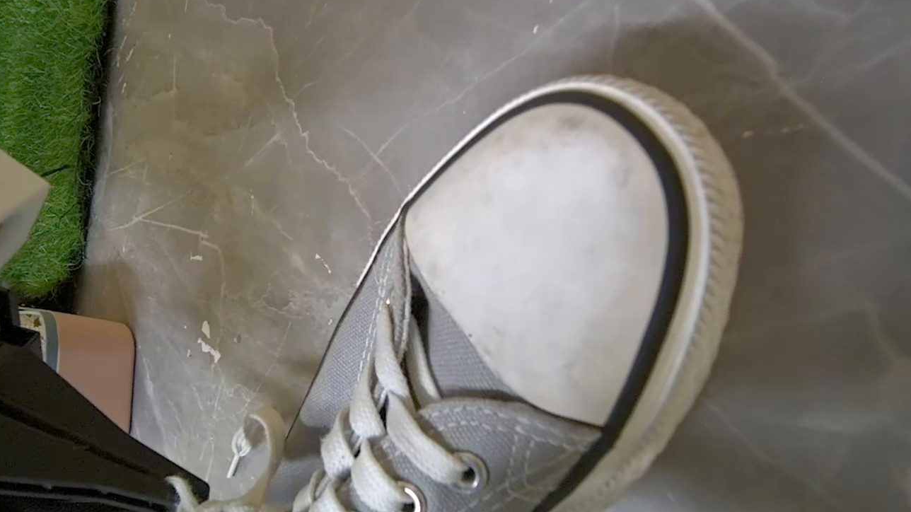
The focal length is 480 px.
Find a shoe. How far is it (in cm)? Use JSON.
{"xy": [514, 369], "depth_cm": 9.9}
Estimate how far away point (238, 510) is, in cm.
13.3
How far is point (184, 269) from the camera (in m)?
0.28
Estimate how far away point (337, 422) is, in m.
0.13
